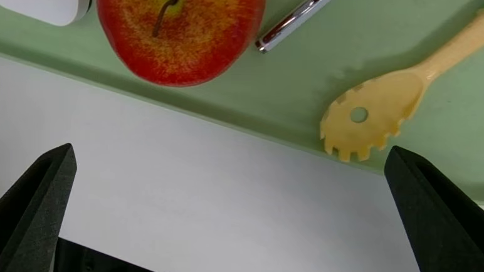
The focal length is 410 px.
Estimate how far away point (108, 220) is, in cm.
31.8
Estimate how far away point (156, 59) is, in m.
0.181
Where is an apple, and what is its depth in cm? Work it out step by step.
Location: (180, 1)
Edge pixels: (99, 17), (261, 17)
Span in pixels = 261 - 99 = 162 px
True span ≈ 7.2 cm
Depth = focal length * true span / span in pixels = 410 * 7.2 / 162 = 18.2 cm
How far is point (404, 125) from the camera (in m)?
0.233
